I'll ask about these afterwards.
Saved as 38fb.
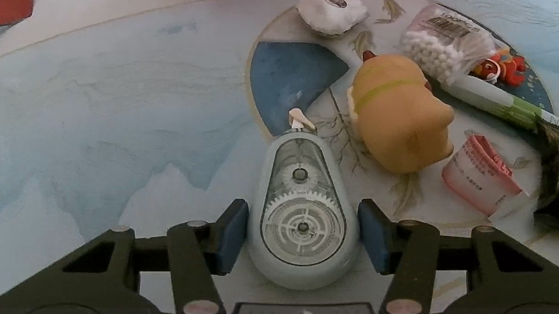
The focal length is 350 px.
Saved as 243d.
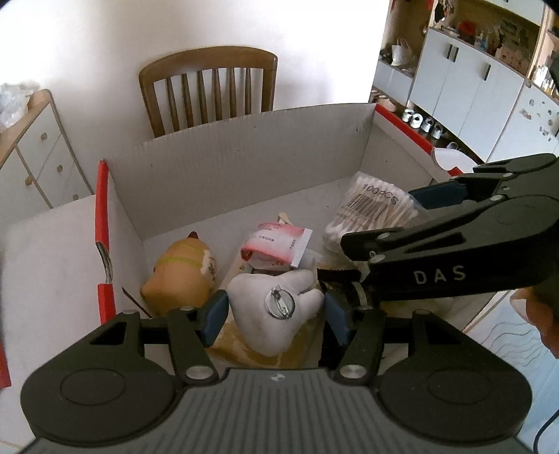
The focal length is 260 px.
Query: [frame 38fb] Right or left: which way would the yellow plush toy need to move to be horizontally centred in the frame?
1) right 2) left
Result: 2
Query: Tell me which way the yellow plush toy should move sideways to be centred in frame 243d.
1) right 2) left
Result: 1
